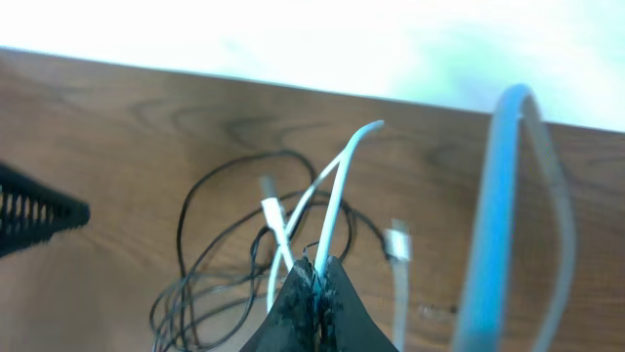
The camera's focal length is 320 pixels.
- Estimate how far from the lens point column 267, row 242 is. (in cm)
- ~45.0 centimetres
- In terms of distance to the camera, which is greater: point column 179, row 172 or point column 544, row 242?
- point column 179, row 172
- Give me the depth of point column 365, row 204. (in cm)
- ~45.4 centimetres
